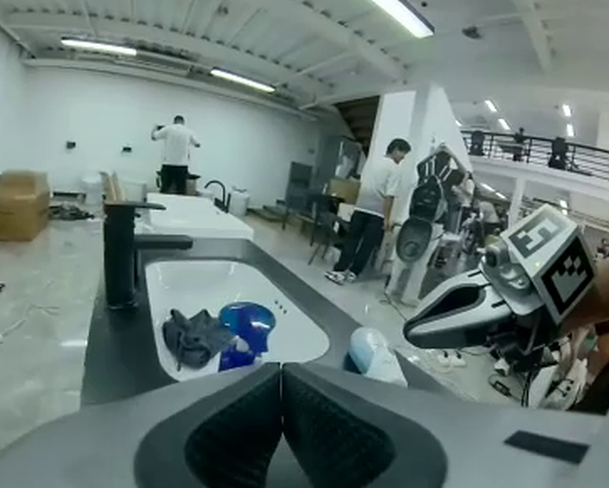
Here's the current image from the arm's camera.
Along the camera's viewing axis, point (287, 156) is 18 feet out.
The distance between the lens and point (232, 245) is 3 feet.
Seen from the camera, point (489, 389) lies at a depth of 5 feet.
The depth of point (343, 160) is 15 feet.
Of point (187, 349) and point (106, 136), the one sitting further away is point (106, 136).
